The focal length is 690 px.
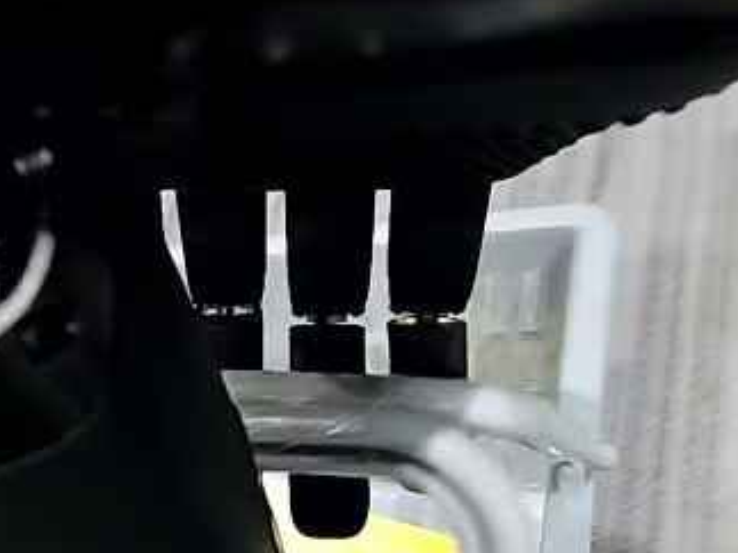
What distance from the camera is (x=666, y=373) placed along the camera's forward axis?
0.641 metres

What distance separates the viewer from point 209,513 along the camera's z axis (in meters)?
0.065

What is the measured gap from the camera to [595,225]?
11.70 inches

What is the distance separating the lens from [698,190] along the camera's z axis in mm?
729

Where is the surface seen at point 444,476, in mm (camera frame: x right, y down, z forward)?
(11, 30, 102)

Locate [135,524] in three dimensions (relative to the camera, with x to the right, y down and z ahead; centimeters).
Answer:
(-2.2, 2.3, 5.9)

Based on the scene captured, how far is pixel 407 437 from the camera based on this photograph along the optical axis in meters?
0.097

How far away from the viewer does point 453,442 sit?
101 millimetres

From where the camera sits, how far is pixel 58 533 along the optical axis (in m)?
0.056

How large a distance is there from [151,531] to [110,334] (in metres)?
0.020

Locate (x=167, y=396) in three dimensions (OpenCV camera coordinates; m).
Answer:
(-0.018, 0.011, 0.059)

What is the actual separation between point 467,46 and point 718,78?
2.4 cm

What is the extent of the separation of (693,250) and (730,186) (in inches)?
2.98

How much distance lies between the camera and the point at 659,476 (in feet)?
1.957

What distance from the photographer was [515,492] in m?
0.110
